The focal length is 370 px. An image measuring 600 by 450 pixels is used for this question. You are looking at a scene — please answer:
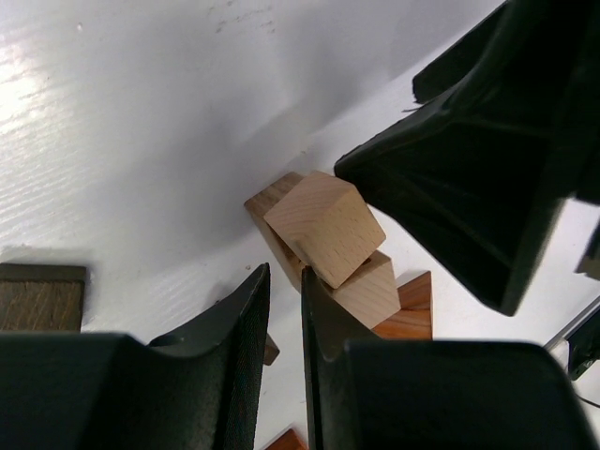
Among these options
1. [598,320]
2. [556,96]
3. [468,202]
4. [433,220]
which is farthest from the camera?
[598,320]

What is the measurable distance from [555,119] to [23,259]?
173 mm

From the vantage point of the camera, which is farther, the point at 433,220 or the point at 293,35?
the point at 293,35

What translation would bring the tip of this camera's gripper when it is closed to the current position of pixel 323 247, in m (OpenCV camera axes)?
(0.015, -0.011, -0.019)

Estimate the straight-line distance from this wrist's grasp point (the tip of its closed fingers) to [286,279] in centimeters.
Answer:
5.5

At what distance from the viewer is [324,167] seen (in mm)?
191

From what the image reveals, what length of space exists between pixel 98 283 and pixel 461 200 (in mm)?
147

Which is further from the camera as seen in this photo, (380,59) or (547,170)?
(380,59)

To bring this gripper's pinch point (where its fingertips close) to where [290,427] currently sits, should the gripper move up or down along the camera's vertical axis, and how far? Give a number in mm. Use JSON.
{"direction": "down", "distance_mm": 116}

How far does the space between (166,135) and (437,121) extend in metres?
0.112

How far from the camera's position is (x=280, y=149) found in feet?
0.579

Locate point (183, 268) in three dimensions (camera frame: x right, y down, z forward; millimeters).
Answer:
(-55, 19, 173)

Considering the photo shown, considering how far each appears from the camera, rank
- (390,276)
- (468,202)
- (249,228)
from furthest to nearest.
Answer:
(249,228) > (390,276) > (468,202)

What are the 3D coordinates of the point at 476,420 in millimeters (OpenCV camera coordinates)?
(14, 16, 29)

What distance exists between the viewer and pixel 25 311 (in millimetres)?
135

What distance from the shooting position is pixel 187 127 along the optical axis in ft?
0.504

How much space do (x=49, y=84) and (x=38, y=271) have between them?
0.069 meters

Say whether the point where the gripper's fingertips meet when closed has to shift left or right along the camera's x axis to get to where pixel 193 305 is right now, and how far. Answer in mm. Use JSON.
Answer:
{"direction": "left", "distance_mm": 46}

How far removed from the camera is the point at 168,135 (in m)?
0.151

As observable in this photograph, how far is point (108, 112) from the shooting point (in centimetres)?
13.9

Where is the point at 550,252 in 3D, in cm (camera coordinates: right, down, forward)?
(22.7, 2.3, 32.7)

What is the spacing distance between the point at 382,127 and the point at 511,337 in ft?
0.872

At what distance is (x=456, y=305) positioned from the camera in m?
0.286

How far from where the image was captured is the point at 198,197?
166 millimetres

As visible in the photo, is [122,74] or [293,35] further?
[293,35]

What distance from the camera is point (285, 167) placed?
18.1cm
